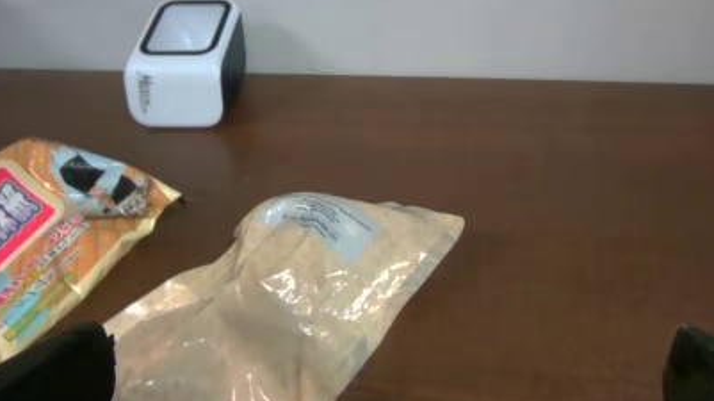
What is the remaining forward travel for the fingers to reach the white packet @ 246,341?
approx. 13.0 centimetres

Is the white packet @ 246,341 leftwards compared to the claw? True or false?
true

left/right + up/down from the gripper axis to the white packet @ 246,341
left 6.5 centimetres, then down 12.1 centimetres

